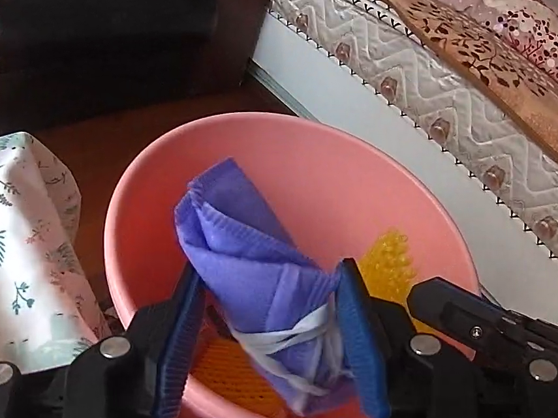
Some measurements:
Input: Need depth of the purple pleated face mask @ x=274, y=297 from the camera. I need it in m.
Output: about 0.11 meters
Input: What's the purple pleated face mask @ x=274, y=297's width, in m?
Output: about 0.03 meters
